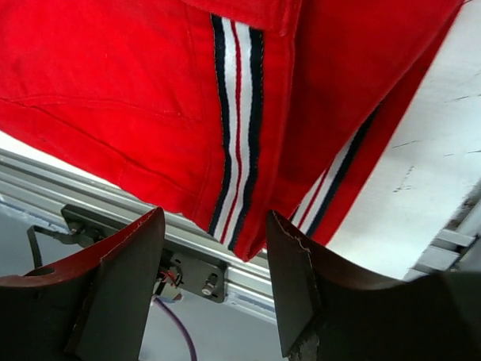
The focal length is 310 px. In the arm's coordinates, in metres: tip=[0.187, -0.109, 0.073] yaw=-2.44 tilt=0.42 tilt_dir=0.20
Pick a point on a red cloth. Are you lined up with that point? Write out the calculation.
Red cloth: pixel (162, 102)
Spot straight below the gripper: (256, 146)
Gap right in the image ≈ -0.048 m
Gap up in the image ≈ 0.034 m
Image right, in the arm's axes = (cos(yaw), sin(yaw)) = (cos(-2.44), sin(-2.44)) = (-0.764, -0.645)
Image up, in the arm's axes = (-sin(yaw), cos(yaw)) = (0.645, -0.764)
Move = gap right × image right + gap up × image up = -0.048 × (-0.764, -0.645) + 0.034 × (0.645, -0.764) = (0.059, 0.005) m
Target = tip + move = (0.187, -0.109) + (0.059, 0.005) = (0.246, -0.104) m
Length of the move = √(0.059² + 0.005²) = 0.059 m
Lined up (within 0.02 m)? 0.059 ≥ 0.02, so no
